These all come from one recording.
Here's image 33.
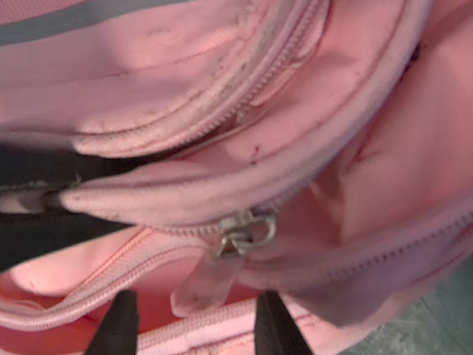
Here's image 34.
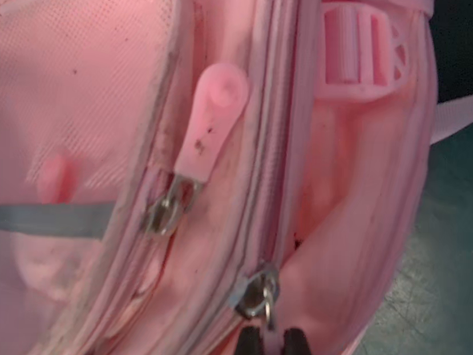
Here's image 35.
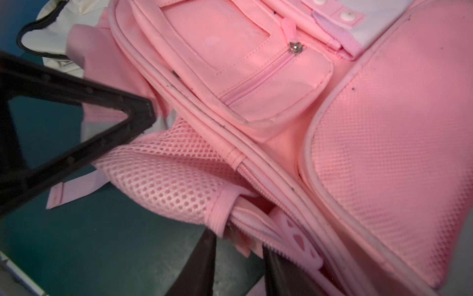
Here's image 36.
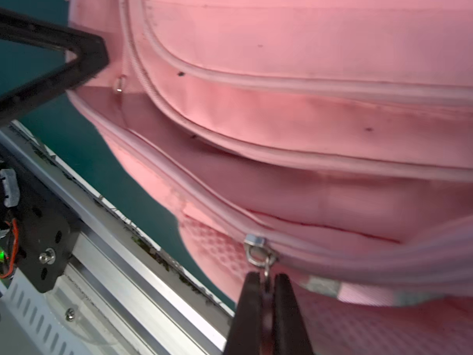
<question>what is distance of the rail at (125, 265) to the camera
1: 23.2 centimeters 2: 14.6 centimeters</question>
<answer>1</answer>
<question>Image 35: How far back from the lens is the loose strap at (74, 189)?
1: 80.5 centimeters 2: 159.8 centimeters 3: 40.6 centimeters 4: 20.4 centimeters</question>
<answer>4</answer>
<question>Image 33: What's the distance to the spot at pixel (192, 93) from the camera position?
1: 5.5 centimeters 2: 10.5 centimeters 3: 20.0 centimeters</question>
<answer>2</answer>
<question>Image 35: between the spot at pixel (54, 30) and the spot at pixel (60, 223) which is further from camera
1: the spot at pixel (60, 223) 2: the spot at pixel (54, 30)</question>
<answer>2</answer>
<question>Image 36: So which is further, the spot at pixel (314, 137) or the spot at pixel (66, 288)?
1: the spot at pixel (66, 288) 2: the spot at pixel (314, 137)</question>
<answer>1</answer>
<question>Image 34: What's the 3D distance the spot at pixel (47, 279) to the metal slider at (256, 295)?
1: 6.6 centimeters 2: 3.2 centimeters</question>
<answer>1</answer>
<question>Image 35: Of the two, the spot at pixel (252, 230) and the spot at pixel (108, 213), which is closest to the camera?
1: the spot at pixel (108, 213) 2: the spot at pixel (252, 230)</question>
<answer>2</answer>
